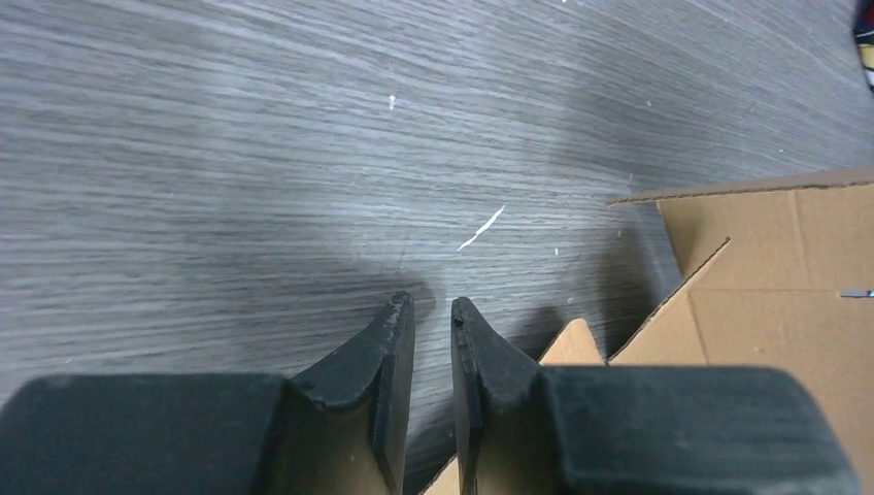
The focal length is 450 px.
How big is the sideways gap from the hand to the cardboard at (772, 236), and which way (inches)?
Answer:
5.7 in right
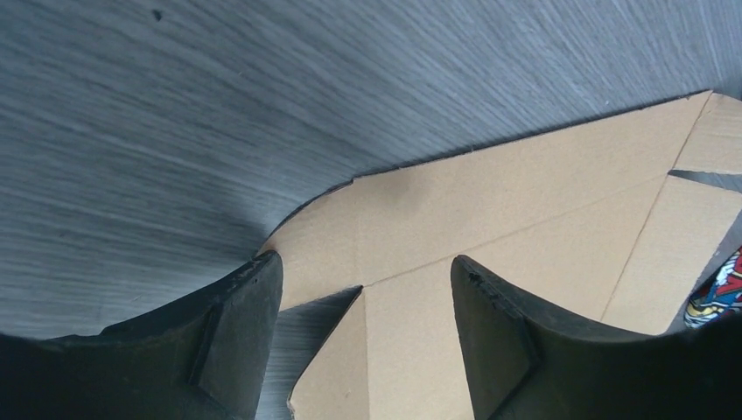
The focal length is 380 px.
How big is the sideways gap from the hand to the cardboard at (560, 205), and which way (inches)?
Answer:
4.6 in right
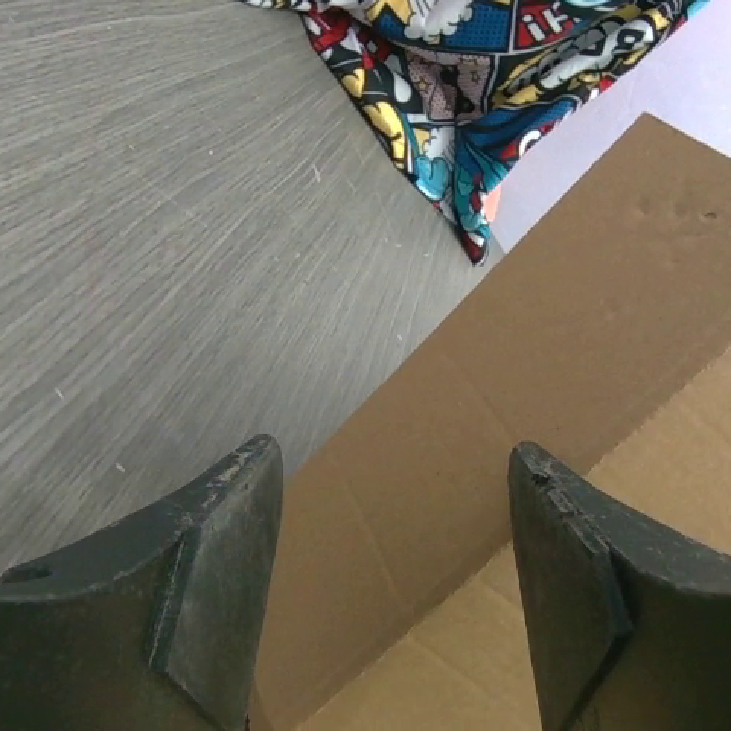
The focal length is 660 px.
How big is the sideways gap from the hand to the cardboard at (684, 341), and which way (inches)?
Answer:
2.5 in right
